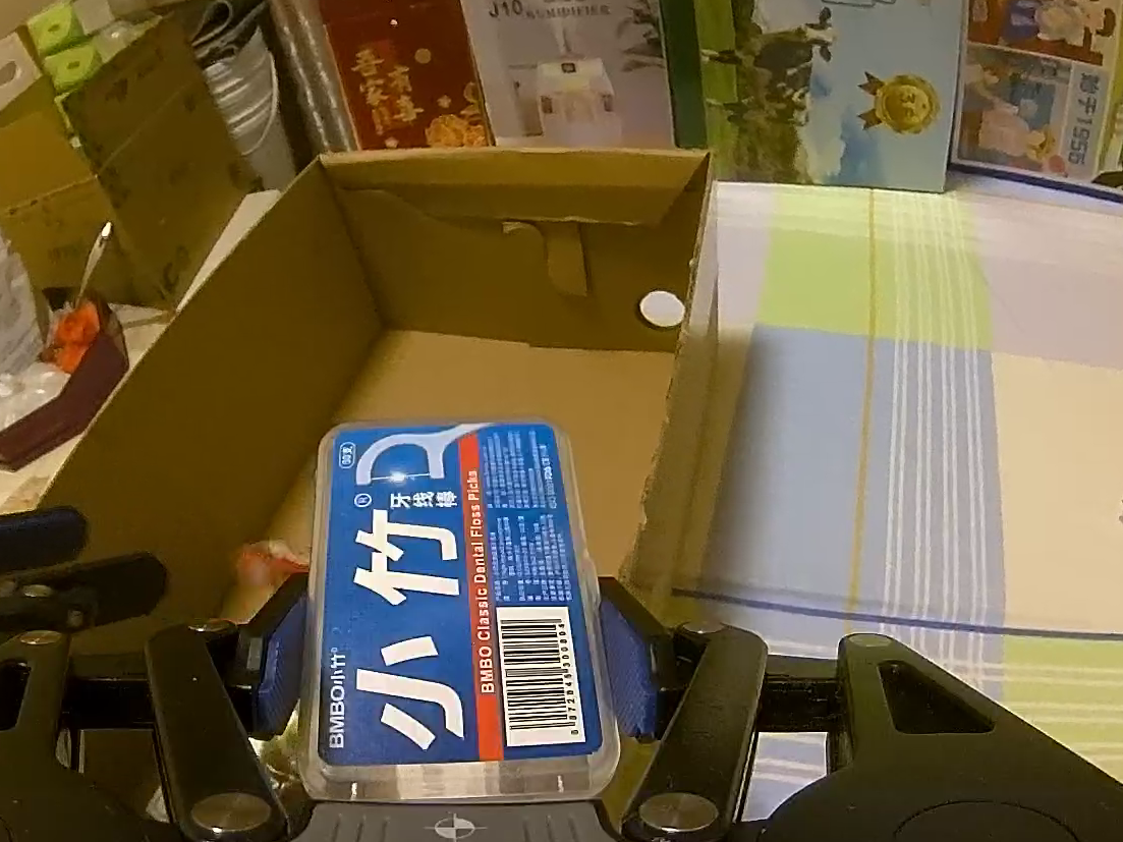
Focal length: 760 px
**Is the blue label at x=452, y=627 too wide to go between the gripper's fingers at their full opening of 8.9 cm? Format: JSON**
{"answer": false}

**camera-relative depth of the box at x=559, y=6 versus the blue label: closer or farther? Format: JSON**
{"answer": "farther"}

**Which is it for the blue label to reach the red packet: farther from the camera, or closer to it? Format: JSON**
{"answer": "farther"}

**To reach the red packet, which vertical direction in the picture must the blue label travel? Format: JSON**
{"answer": "up"}

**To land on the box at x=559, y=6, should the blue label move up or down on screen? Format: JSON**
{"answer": "up"}

